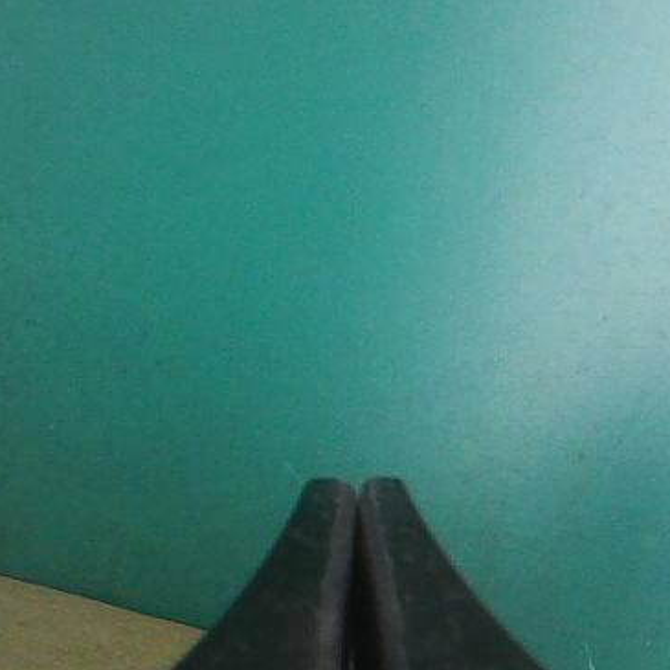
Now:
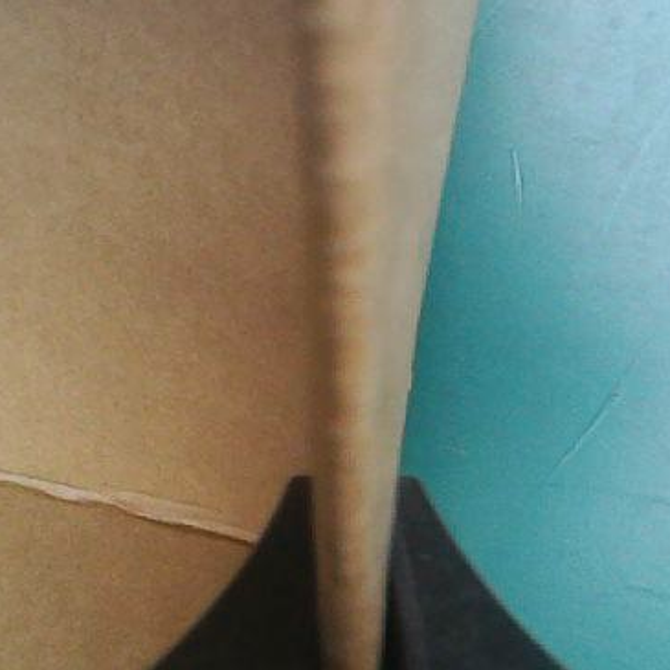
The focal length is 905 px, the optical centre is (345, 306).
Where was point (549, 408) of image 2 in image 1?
out of view
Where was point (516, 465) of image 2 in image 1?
out of view
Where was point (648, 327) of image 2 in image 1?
out of view
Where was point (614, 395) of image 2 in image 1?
out of view
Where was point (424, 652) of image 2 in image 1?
on the gripper
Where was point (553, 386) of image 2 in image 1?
out of view
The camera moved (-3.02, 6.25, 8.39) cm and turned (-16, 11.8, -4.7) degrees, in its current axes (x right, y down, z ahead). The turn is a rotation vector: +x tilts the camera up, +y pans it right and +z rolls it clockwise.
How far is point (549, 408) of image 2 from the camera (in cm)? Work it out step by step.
In image 1: out of view, so can't triangulate
Depth ≈ 20.1 cm
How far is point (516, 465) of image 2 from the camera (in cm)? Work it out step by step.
In image 1: out of view, so can't triangulate
Depth ≈ 20.4 cm
